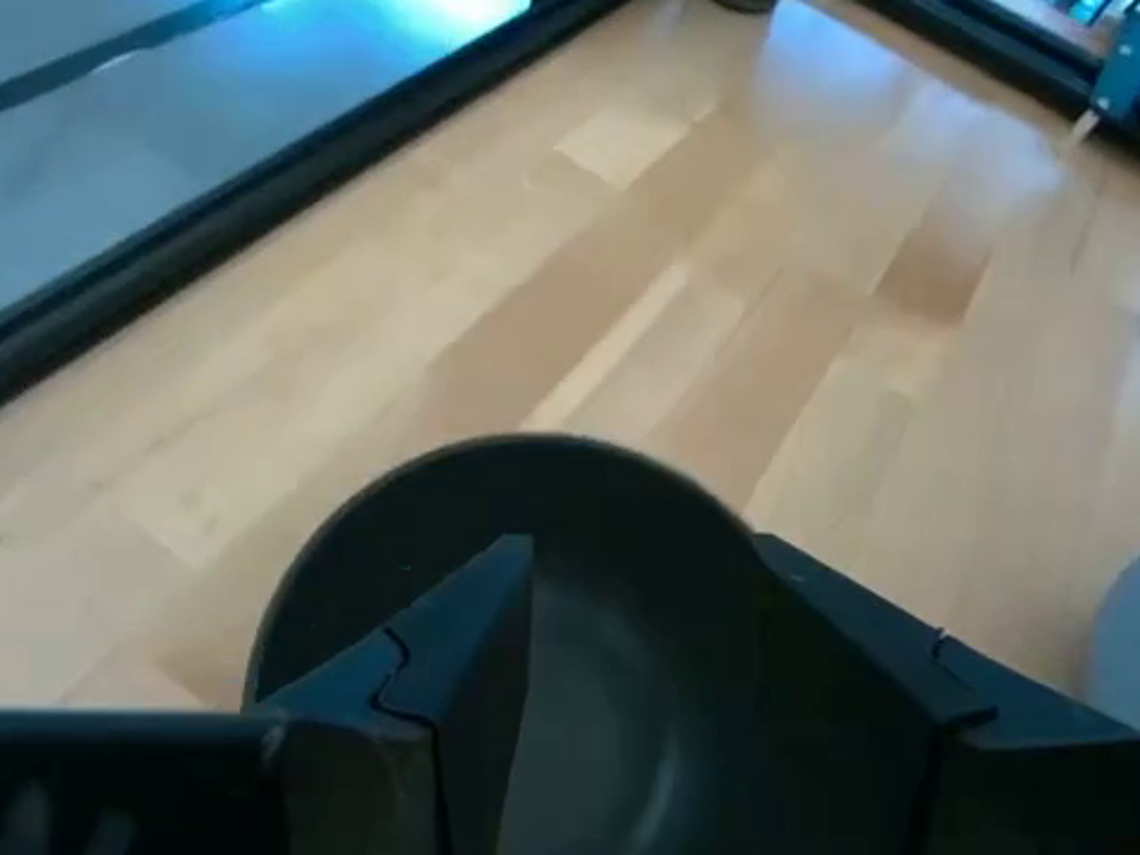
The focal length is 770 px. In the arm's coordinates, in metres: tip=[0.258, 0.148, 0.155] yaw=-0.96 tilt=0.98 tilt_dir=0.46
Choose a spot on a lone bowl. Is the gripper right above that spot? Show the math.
Lone bowl: pixel (611, 528)
Going straight down, the gripper lands at: (488, 798)
Error right in the image ≈ 0.029 m
Error up in the image ≈ 0.073 m
Image right, in the arm's axes = (cos(yaw), sin(yaw)) = (cos(-0.96), sin(-0.96)) = (0.574, -0.819)
Image up, in the arm's axes = (-sin(yaw), cos(yaw)) = (0.819, 0.574)
Move = error right × image right + error up × image up = 0.029 × (0.574, -0.819) + 0.073 × (0.819, 0.574) = (0.076, 0.018) m
Goal = tip + move = (0.258, 0.148) + (0.076, 0.018) = (0.334, 0.166) m
Length of the move = √(0.076² + 0.018²) = 0.078 m
Lined up (within 0.02 m)? 0.078 ≥ 0.02, so no
